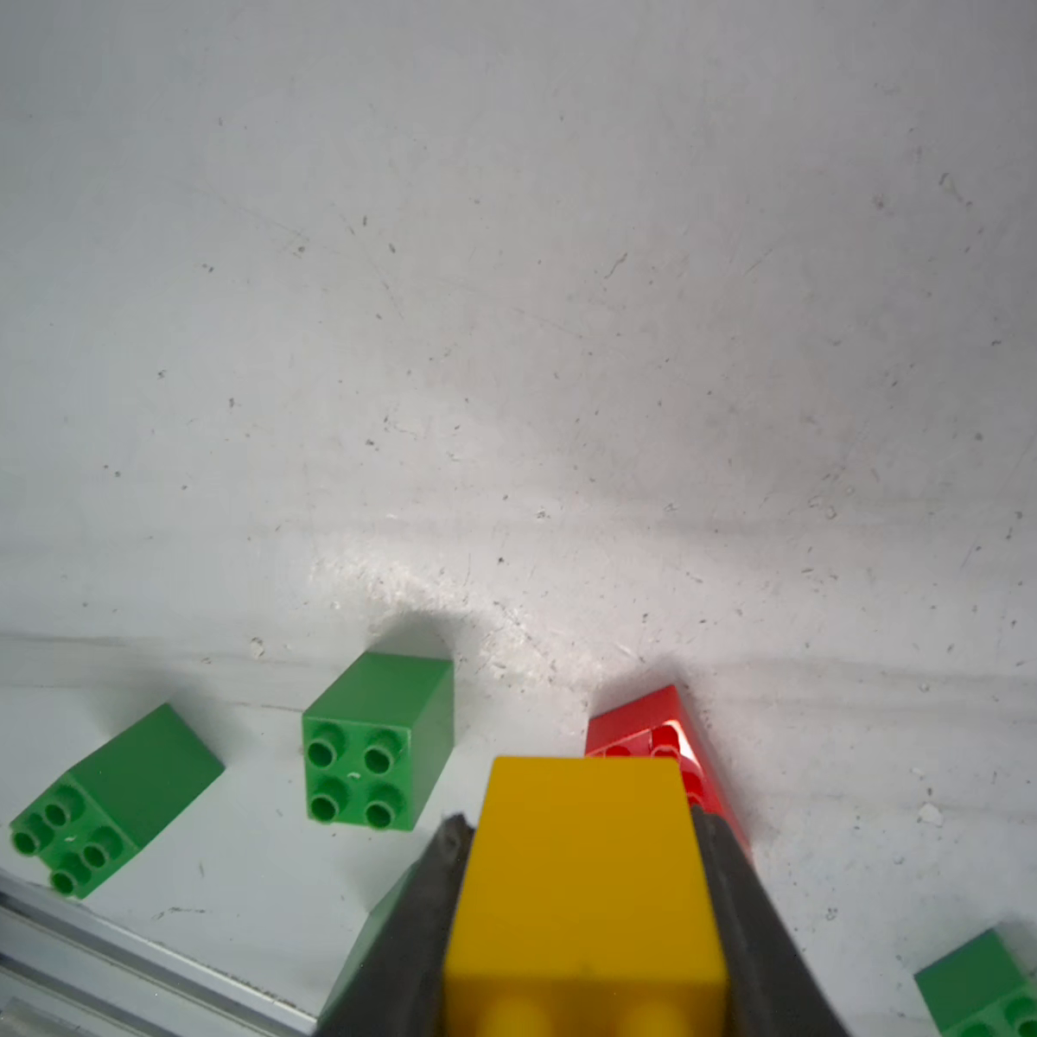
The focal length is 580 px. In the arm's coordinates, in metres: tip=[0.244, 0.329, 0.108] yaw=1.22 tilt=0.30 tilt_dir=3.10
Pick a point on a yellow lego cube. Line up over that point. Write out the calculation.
Yellow lego cube: at (587, 888)
Where the gripper would land: (616, 634)
Error right in the picture ≈ 0.002 m
Error up in the picture ≈ 0.011 m (measured in the arm's xy plane; from this camera angle, the point appears below the landing spot)
Picture right, in the arm's axes = (cos(yaw), sin(yaw)) = (cos(1.22), sin(1.22)) = (0.344, 0.939)
Picture up, in the arm's axes = (-sin(yaw), cos(yaw)) = (-0.939, 0.344)
Move = error right * picture right + error up * picture up = 0.002 * (0.344, 0.939) + 0.011 * (-0.939, 0.344) = (-0.010, 0.006) m
New position = tip + move = (0.244, 0.329) + (-0.010, 0.006) = (0.234, 0.335) m
Distance to move = sqrt((-0.010)^2 + 0.006^2) = 0.012 m
Already lined up (within 0.02 m)? 0.012 < 0.02, so yes
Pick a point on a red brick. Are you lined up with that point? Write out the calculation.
Red brick: at (662, 738)
Where the gripper would land: (616, 634)
Error right in the picture ≈ 0.015 m
Error up in the picture ≈ -0.024 m
Picture right, in the arm's axes = (cos(yaw), sin(yaw)) = (cos(1.22), sin(1.22)) = (0.344, 0.939)
Picture up, in the arm's axes = (-sin(yaw), cos(yaw)) = (-0.939, 0.344)
Move = error right * picture right + error up * picture up = 0.015 * (0.344, 0.939) + (-0.024) * (-0.939, 0.344) = (0.028, 0.006) m
New position = tip + move = (0.244, 0.329) + (0.028, 0.006) = (0.272, 0.335) m
Distance to move = sqrt(0.028^2 + 0.006^2) = 0.029 m
Lined up (within 0.02 m)? 0.029 >= 0.02, so no
